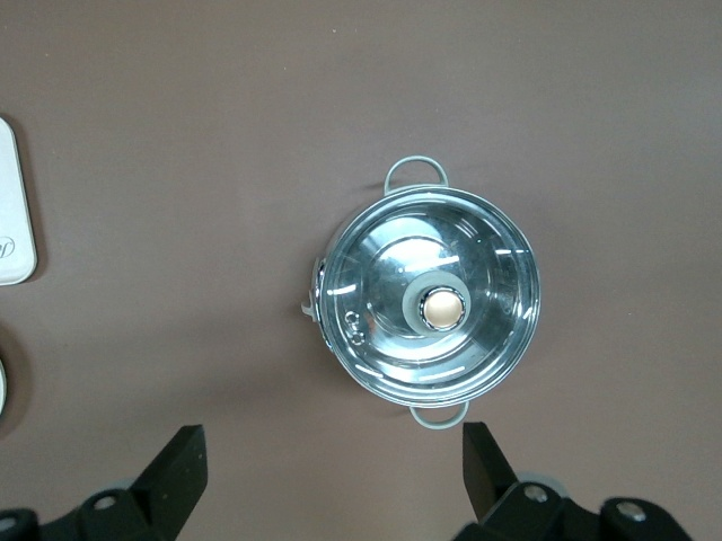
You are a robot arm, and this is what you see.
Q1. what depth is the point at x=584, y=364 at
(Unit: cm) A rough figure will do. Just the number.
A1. 62

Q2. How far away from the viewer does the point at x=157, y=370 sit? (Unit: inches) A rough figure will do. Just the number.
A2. 23

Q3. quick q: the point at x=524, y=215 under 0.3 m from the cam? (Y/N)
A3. N.

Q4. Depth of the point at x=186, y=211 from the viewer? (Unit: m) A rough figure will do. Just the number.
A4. 0.57

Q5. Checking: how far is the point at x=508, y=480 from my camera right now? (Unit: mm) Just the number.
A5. 114

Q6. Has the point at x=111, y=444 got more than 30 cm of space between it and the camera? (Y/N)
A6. Y.

